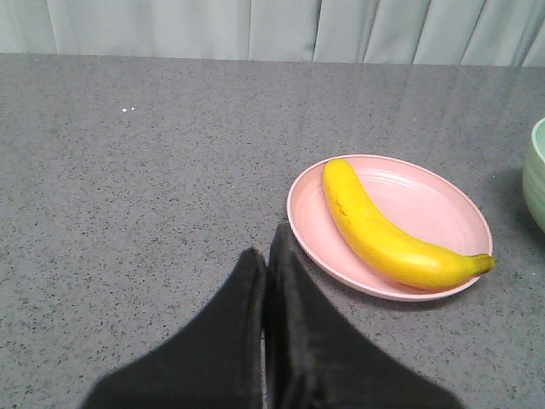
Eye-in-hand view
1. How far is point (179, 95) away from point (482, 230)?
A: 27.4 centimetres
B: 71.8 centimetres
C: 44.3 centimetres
C
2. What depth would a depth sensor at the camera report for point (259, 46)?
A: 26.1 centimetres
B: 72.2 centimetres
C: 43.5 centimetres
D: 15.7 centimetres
B
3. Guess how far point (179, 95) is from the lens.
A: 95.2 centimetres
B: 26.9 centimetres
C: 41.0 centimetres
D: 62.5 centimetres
D
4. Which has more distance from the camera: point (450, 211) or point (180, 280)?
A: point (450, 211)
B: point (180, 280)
A
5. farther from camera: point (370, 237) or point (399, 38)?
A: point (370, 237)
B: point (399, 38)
B
